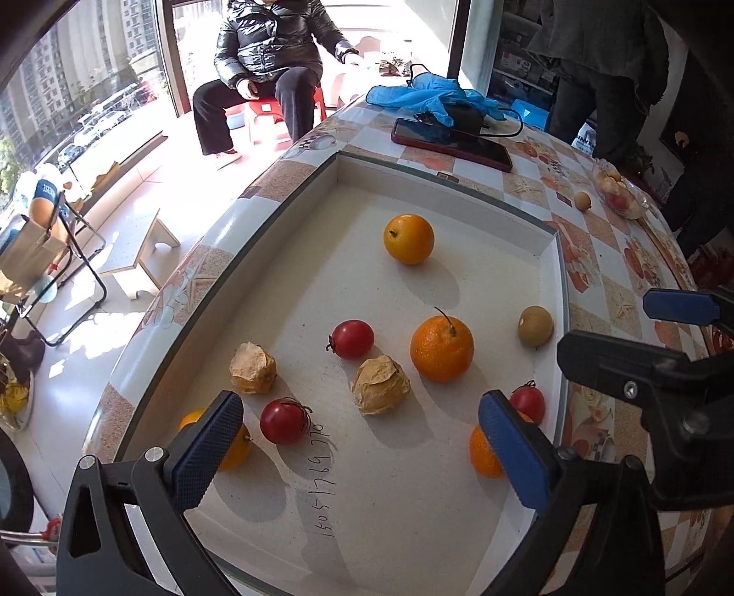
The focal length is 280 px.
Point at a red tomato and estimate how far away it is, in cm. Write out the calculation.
Pixel: (353, 338)
Endpoints: (334, 330), (370, 349)
Apparent size = √((370 − 334)² + (349 − 330)²) = 41 px
Physical size ≈ 2.2 cm
Depth = focal length × physical size ÷ apparent size = 280 × 2.2 ÷ 41 = 15.0 cm
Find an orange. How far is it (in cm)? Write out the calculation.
Pixel: (408, 239)
Endpoints: (383, 239), (434, 239)
Apparent size = 434 − 383 = 51 px
Physical size ≈ 3.4 cm
Depth = focal length × physical size ÷ apparent size = 280 × 3.4 ÷ 51 = 18.7 cm
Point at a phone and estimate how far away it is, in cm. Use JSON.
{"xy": [434, 137], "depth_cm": 30.6}
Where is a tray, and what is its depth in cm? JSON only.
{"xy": [380, 504], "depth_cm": 12.1}
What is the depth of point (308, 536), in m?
0.110
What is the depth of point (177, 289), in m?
0.178
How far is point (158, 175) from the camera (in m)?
1.204
